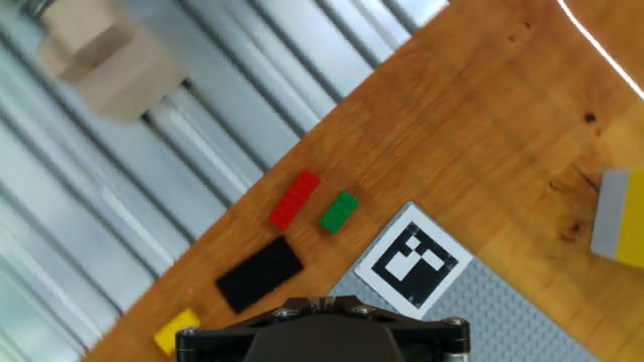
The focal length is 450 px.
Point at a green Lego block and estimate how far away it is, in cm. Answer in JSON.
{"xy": [340, 210], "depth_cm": 35.2}
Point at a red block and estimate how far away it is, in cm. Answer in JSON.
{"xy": [294, 200], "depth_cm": 34.9}
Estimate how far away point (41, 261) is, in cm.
35.8
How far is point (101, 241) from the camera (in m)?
0.359
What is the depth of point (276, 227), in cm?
36.1
